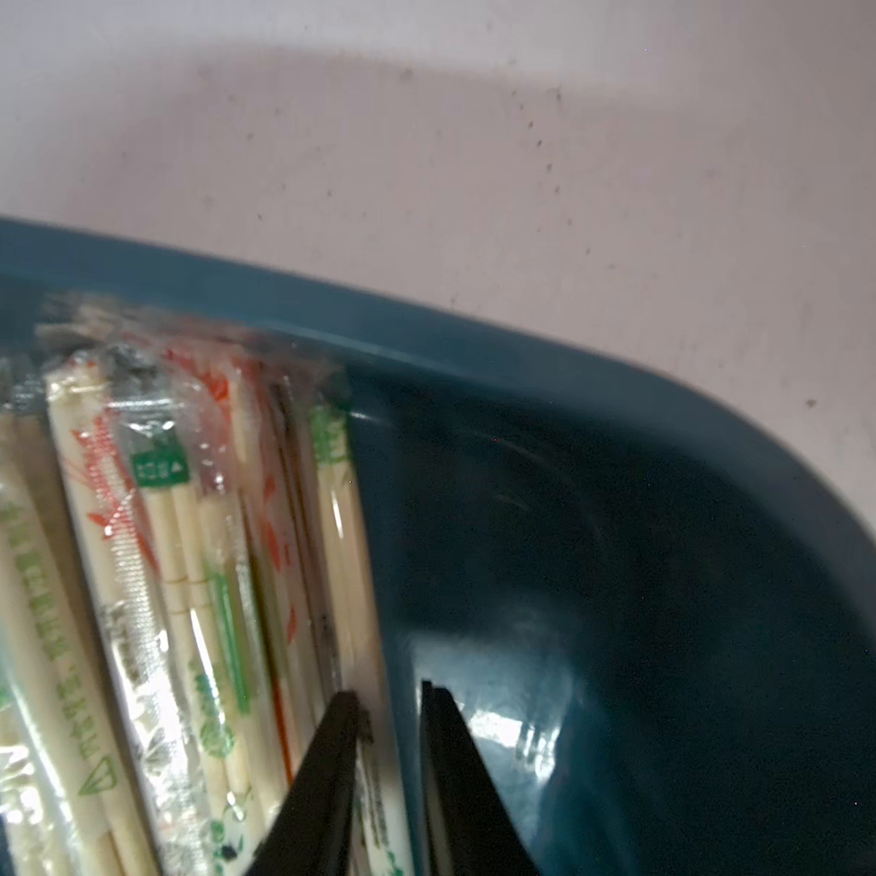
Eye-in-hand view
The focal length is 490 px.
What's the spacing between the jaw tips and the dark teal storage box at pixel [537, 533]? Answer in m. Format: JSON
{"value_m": 0.048}
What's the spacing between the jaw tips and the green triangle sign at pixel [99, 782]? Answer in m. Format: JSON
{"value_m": 0.062}
